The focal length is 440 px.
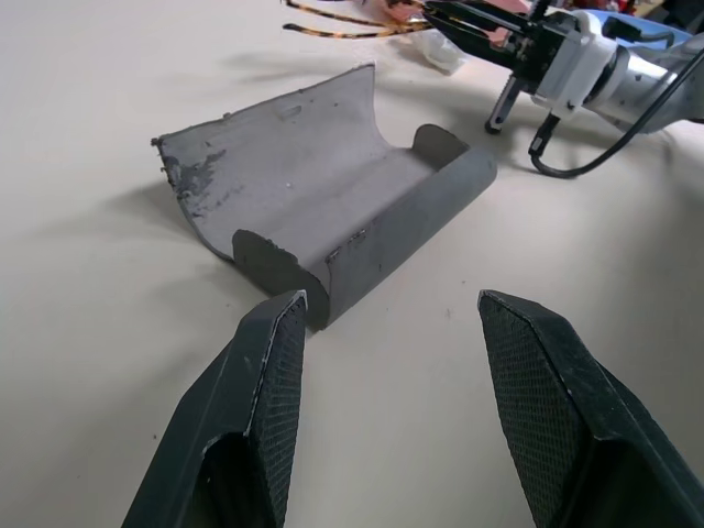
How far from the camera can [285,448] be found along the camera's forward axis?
0.251 feet

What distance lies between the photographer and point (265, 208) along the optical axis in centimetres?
22.3

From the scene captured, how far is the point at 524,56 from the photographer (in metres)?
0.285

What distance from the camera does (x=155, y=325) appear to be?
0.575ft

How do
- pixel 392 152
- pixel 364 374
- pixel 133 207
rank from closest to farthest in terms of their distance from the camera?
1. pixel 364 374
2. pixel 133 207
3. pixel 392 152

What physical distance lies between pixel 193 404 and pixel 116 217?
0.592 ft

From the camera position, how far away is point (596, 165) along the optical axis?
299mm

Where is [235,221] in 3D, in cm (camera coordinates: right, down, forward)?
(-5.7, -2.2, 21.5)

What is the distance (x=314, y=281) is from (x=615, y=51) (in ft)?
0.835

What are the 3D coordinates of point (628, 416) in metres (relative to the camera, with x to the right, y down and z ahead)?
(0.040, 0.021, 0.061)

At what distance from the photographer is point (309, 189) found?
0.791 ft

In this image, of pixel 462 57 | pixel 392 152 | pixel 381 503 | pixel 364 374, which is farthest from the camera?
pixel 462 57

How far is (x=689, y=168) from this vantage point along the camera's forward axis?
33.5 centimetres

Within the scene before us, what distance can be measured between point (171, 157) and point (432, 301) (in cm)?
13.3

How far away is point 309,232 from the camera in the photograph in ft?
0.737

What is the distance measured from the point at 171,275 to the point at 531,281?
0.576ft

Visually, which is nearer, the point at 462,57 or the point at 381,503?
the point at 381,503

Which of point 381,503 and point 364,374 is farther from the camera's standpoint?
point 364,374

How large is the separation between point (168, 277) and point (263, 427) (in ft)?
0.480

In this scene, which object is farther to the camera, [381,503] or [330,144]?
[330,144]

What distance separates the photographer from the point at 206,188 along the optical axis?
0.205 metres

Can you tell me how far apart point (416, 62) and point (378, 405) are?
0.346 metres

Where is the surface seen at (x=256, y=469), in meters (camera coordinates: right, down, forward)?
(-0.014, 0.029, 0.062)
